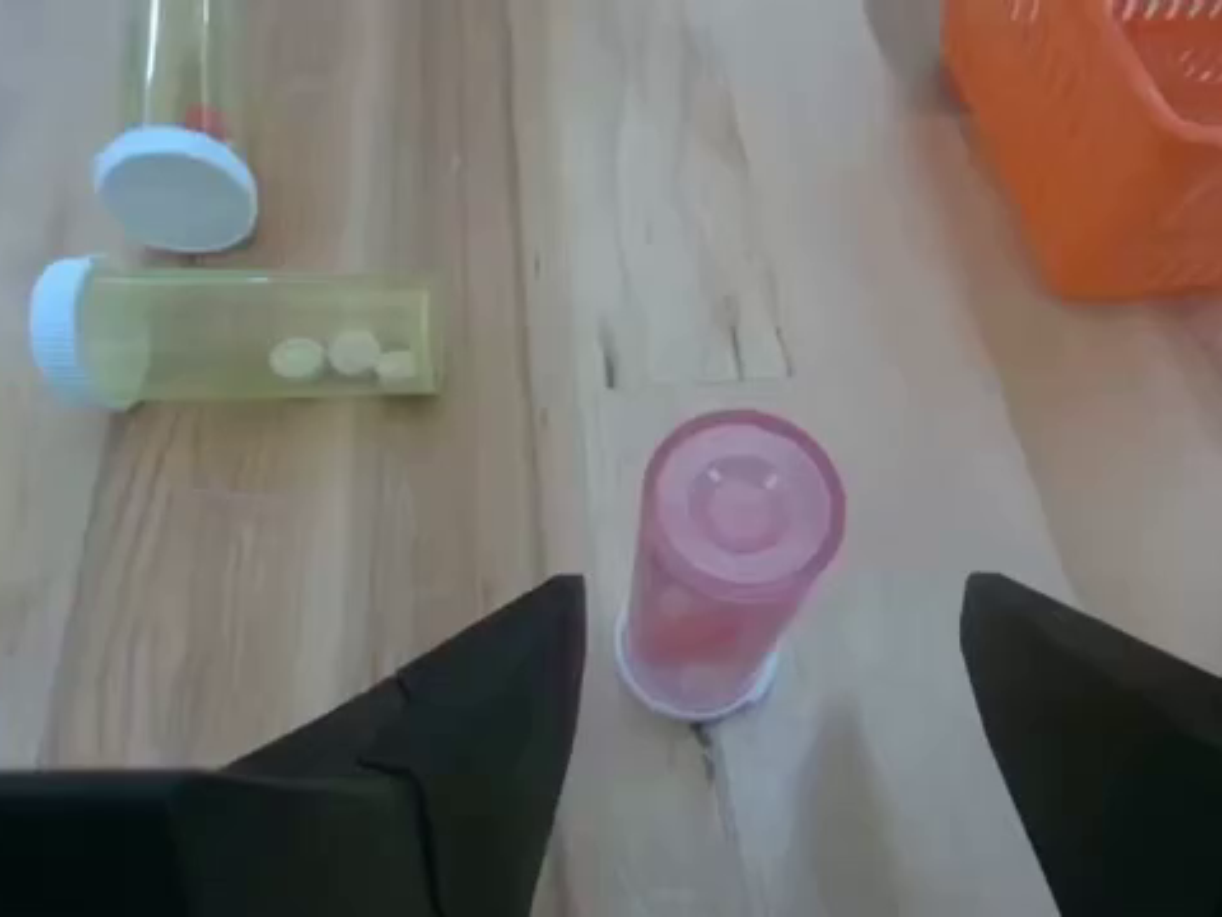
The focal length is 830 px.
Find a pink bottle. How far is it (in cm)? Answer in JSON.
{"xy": [729, 561], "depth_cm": 9.2}
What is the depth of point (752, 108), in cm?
20.8
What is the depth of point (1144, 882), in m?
0.070
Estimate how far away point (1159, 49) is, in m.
0.230
